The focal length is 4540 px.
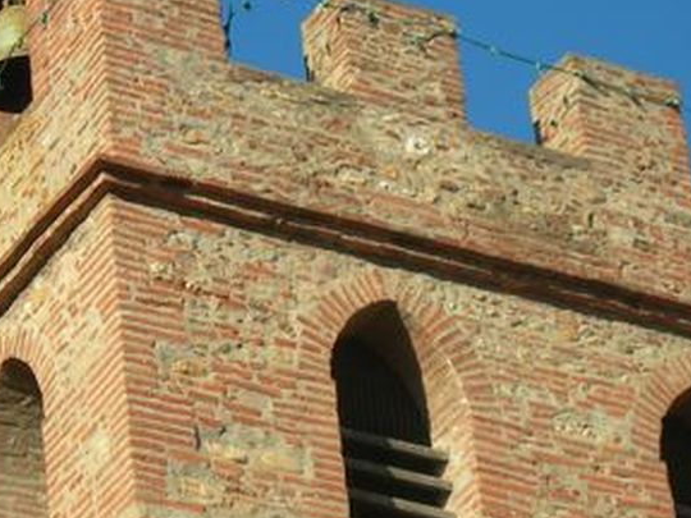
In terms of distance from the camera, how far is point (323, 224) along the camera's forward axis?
25758 mm

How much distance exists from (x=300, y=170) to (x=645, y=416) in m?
2.50

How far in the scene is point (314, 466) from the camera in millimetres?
24828

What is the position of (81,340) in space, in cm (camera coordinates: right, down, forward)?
(-146, 45, 2512)

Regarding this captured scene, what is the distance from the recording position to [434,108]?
27.0 meters

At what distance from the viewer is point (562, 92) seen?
2781 cm

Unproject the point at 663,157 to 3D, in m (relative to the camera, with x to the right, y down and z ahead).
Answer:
(1.95, -0.62, 27.81)

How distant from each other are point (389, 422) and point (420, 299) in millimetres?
725

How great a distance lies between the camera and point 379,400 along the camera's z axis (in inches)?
1023

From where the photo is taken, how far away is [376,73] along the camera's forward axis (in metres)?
26.9

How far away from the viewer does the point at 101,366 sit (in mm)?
24774

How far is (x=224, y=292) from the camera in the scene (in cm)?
2523

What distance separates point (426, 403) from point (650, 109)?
3.04 meters

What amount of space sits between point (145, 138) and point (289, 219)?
3.07 ft

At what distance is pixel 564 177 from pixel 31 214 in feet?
10.9

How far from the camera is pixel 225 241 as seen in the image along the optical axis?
25.4 m

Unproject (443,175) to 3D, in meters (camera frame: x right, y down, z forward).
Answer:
(0.57, -0.49, 26.60)

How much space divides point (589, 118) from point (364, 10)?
1.58 m
